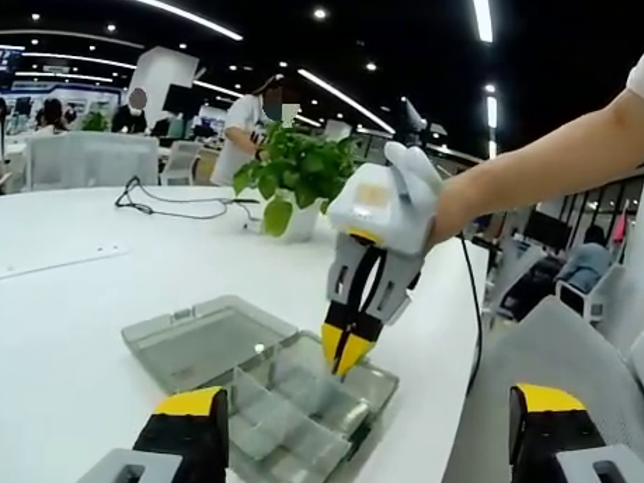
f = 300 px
What depth would a depth sensor at the camera report for the surface at (497, 226) in feet? Round it.
Answer:
approx. 14 feet
Locate any box and estimate the distance from the camera (feet). Write 'not visible' for anything that's not in the picture.
Answer:
(191, 340), 1 foot
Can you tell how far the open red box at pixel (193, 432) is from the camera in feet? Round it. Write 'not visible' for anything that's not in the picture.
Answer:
not visible
